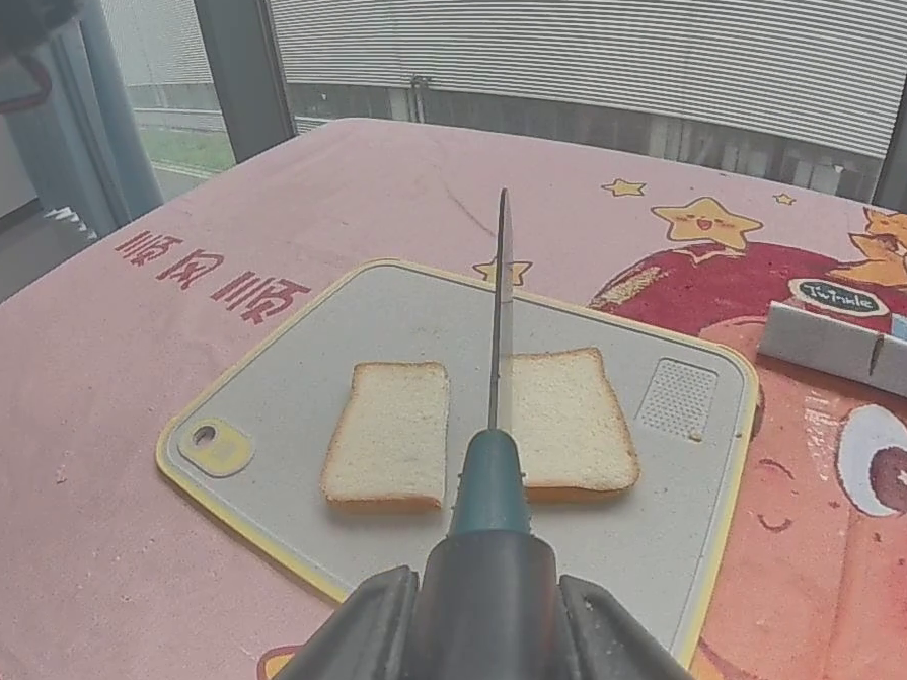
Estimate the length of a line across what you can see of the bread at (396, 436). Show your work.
Real size ≈ 5.0 cm
Opposite edges: (333, 436), (446, 437)
Size in pixels = √((446 - 333)² + (437 - 436)²) = 113 px
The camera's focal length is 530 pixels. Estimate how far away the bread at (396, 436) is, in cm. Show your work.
Distance from the camera = focal length · real size / size in pixels = 530 · 5.0 / 113 = 23.5 cm
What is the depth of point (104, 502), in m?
0.216
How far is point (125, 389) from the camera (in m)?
0.277
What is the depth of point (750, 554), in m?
0.185
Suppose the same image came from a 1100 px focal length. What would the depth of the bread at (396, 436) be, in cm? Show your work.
Distance from the camera = focal length · real size / size in pixels = 1100 · 5.0 / 113 = 48.7 cm
